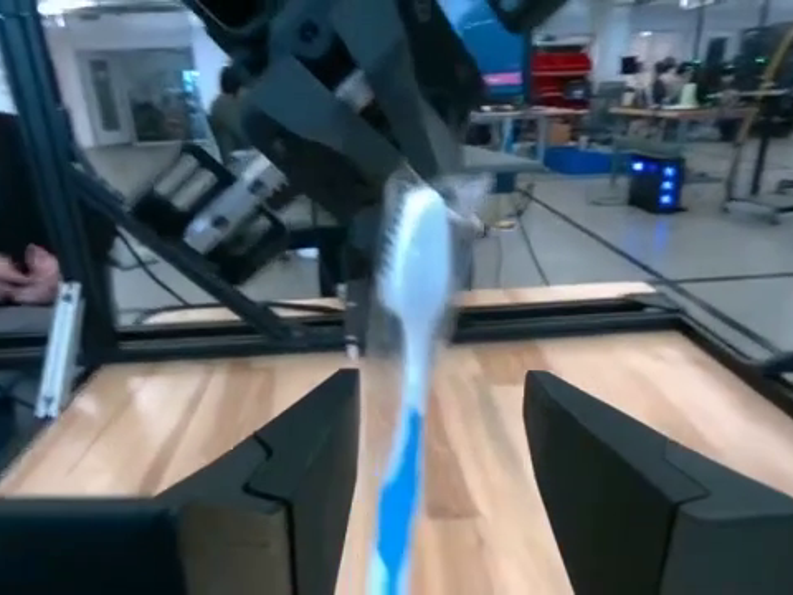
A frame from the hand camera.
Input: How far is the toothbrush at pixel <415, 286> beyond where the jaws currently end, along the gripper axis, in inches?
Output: 0.5 in ahead.
